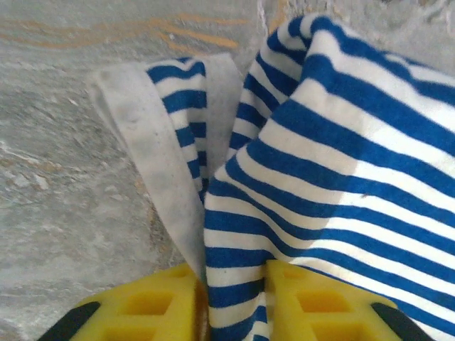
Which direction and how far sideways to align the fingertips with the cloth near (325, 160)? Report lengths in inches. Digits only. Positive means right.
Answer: 0.8
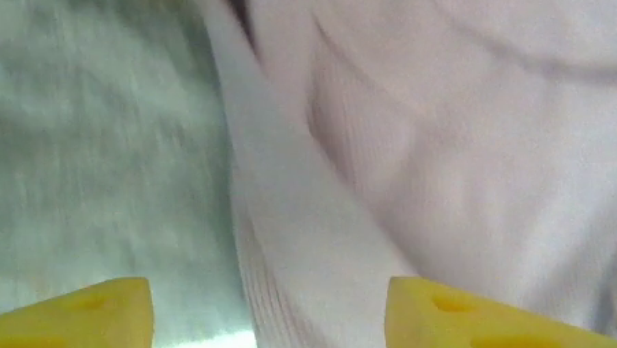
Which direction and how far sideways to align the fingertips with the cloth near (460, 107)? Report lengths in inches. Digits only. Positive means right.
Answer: 2.0
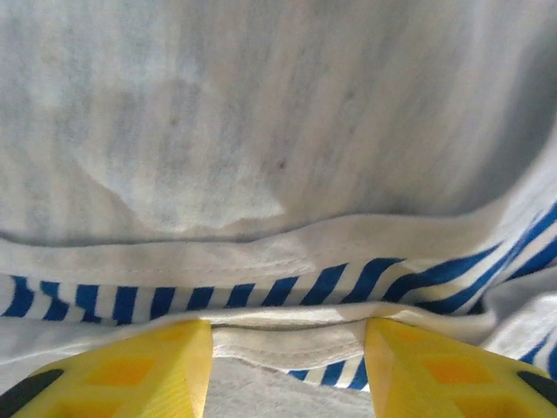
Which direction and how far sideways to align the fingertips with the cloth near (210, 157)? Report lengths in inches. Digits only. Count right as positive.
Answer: -0.6
